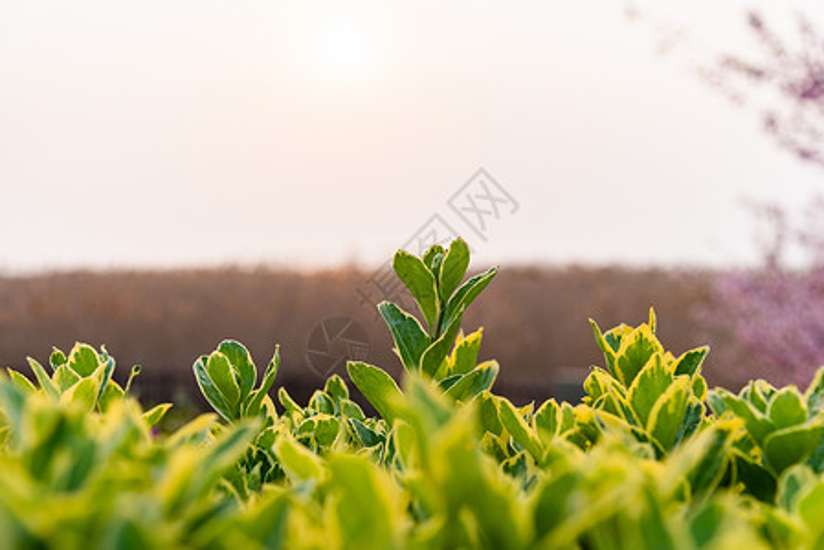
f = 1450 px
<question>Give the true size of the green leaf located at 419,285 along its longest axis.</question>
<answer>46 millimetres</answer>
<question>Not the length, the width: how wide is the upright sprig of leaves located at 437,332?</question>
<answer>67 millimetres</answer>
